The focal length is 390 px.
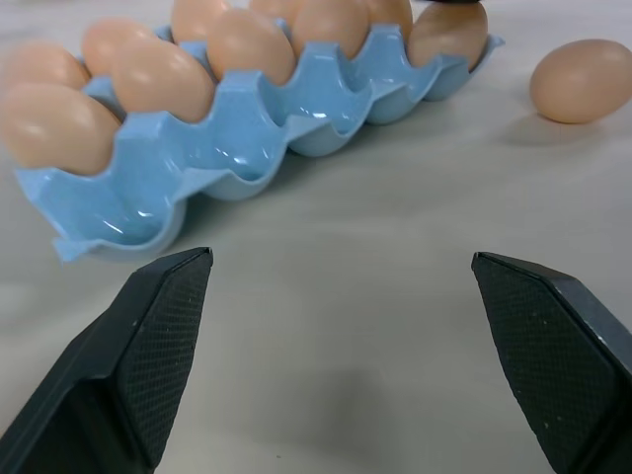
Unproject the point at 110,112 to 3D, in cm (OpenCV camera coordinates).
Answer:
(-8.9, -5.5, 16.7)

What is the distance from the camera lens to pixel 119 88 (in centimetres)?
16.9

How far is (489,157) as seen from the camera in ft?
0.62

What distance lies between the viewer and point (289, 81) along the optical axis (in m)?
0.19

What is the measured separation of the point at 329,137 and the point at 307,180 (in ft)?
0.08

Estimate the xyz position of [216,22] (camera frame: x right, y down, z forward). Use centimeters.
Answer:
(-4.8, -10.5, 18.6)

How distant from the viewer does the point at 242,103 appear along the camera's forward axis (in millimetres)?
173

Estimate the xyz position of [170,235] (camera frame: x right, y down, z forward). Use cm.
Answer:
(-5.2, -0.1, 13.8)

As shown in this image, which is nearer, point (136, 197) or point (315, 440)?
point (315, 440)

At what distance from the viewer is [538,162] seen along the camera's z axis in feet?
0.61

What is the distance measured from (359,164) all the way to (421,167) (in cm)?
2.9

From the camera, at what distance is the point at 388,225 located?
162 mm

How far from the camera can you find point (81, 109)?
0.16 meters

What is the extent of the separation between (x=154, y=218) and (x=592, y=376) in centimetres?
14.5

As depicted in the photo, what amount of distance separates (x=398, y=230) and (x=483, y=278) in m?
0.06

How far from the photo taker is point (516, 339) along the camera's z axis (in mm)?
82

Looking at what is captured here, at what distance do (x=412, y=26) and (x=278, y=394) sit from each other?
0.695 ft

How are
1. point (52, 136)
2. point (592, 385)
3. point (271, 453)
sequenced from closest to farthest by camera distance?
1. point (592, 385)
2. point (271, 453)
3. point (52, 136)

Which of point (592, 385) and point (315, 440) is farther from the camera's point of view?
point (315, 440)

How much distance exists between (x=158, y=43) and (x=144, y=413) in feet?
0.55

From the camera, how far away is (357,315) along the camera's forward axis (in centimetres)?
13.2

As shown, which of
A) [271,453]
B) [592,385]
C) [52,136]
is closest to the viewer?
[592,385]

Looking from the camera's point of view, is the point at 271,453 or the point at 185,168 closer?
the point at 271,453
